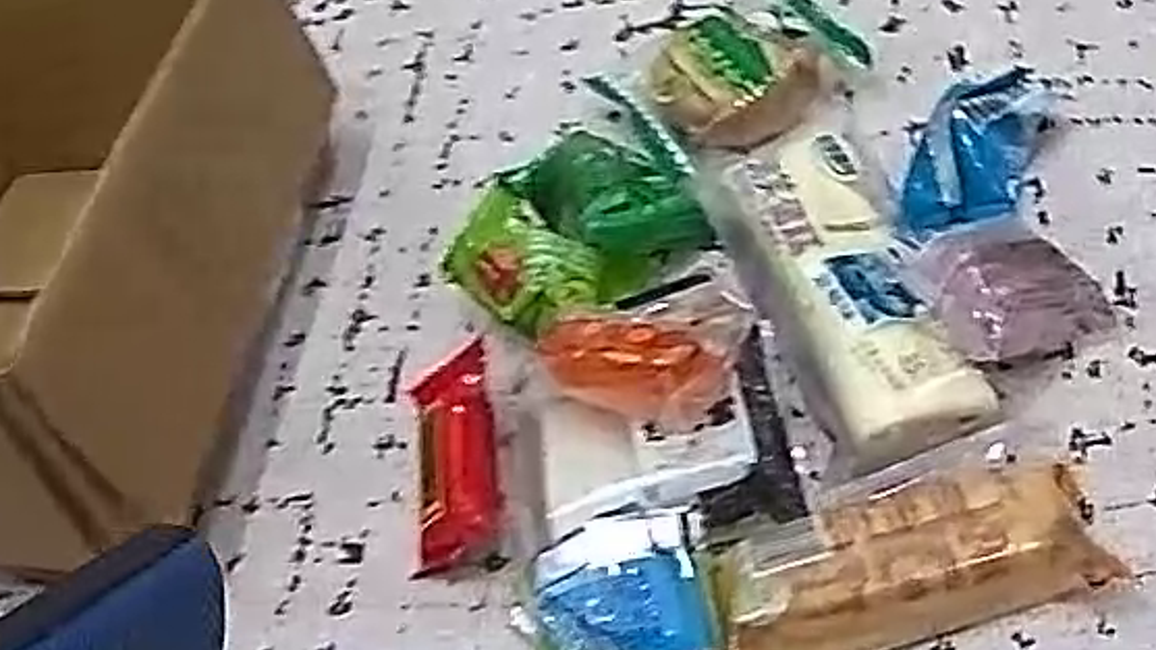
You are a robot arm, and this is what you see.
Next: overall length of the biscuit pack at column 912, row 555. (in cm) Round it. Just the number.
9
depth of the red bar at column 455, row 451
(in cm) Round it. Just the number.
41
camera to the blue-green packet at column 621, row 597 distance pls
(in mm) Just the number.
345
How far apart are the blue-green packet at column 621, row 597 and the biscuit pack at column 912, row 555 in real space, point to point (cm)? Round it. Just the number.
7
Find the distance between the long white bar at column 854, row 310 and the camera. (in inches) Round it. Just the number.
16
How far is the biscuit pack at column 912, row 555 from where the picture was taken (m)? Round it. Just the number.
0.35
